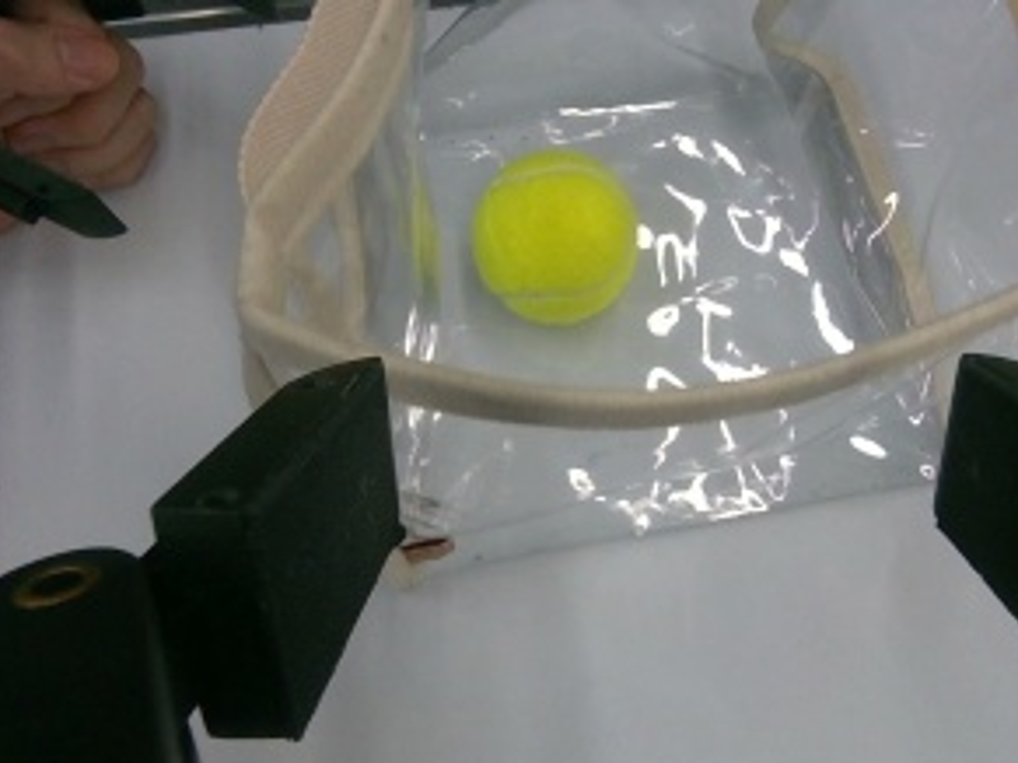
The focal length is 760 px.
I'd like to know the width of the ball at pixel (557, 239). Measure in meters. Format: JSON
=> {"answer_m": 0.063}
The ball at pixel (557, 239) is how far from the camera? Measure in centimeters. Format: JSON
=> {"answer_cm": 28.7}
